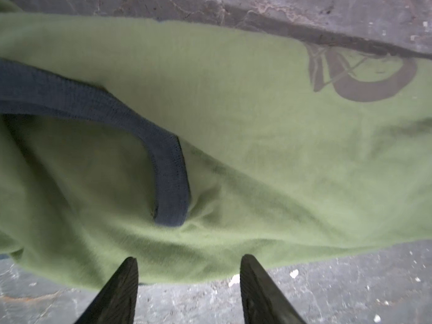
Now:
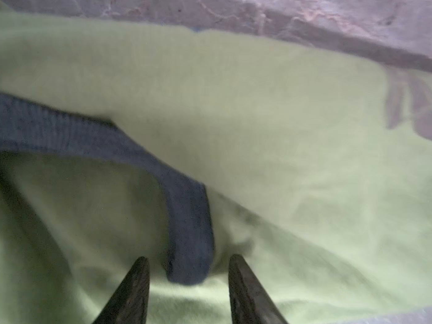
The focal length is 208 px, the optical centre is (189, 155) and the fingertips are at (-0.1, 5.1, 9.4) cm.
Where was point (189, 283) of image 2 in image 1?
[172, 226]
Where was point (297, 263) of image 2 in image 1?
[257, 204]
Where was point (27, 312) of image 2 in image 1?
[46, 240]
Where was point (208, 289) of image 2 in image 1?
[189, 232]
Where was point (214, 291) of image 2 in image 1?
[194, 235]
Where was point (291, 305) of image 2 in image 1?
[260, 247]
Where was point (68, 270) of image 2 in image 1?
[75, 216]
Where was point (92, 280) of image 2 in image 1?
[93, 224]
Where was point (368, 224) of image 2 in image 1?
[305, 166]
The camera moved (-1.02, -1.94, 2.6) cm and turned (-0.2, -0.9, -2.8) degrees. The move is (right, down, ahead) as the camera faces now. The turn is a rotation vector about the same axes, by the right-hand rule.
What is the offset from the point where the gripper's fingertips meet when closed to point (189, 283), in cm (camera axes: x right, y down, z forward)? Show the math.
Same point in image 1: (172, 226)
Lens distortion: small
With the camera's turn undone = (172, 226) rotated by (0.2, 0.9, 2.8) degrees = (172, 224)
Disparity in y = 224 - 283 = -59 px
Pixels from centre = 224 - 155 = 69 px
Depth = (focal length * move down - pixels from centre * move ahead) / disparity = (208 * (-1.94) - 69 * 2.6) / (-59) = (-403.52 - 179.4) / (-59) = -582.92 / (-59) = 9.9 cm
Right of the camera ~ 0.0 cm
Down from the camera ~ 5.7 cm
From the fingertips = (right, down, depth) - fingertips = (0.0, 5.7, 9.9) - (-0.1, 5.1, 9.4) = (0.1, 0.6, 0.5) cm
Between the fingers? yes
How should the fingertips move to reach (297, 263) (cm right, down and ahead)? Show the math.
Same point in image 1: (257, 204)
Lens distortion: small
With the camera's turn undone = (257, 204) rotated by (0.2, 0.9, 2.8) degrees = (258, 207)
Disparity in y = 207 - 263 = -56 px
Pixels from centre = 207 - 155 = 52 px
Depth = (focal length * move down - pixels from centre * move ahead) / disparity = (208 * (-1.94) - 52 * 2.6) / (-56) = (-403.52 - 135.2) / (-56) = -538.72 / (-56) = 9.6 cm
Right of the camera ~ 5.0 cm
Down from the camera ~ 4.7 cm
From the fingertips = (right, down, depth) - fingertips = (5.0, 4.7, 9.6) - (-0.1, 5.1, 9.4) = (5.1, -0.4, 0.2) cm
Between the fingers? no
